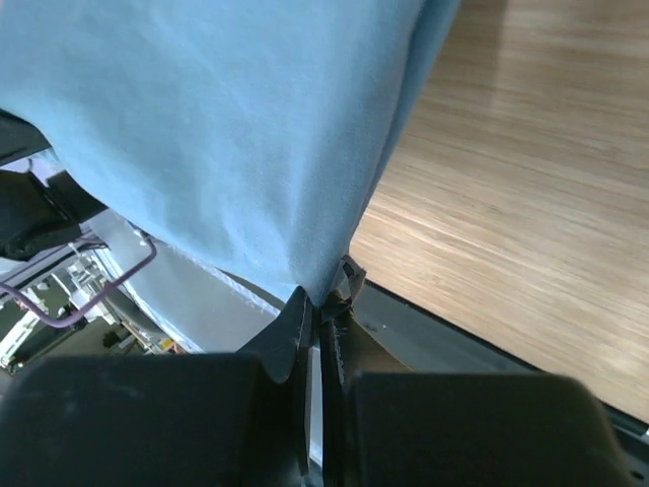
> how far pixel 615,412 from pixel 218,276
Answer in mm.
Around 378 mm, point to point.
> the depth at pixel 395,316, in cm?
Looks like 27.5 cm.
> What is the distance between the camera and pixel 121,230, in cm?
I'd estimate 65.7 cm.
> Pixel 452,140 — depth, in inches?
Looks like 6.7 in.
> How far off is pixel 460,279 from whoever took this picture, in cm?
About 21.7 cm.
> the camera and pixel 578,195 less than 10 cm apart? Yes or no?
no
